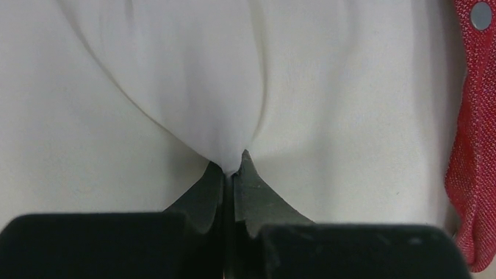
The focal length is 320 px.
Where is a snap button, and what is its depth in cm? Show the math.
Position in the image: (480, 11)
Edges: (481, 1), (481, 30)
Apparent size = 30 - 1 = 29 px
Real size ≈ 1.6 cm
Distance = focal length · real size / apparent size = 320 · 1.6 / 29 = 17.7 cm
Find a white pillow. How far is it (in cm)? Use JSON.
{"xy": [277, 44], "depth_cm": 16.6}
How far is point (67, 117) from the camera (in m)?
0.155
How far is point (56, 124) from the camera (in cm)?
15.5
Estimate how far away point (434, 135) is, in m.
0.178
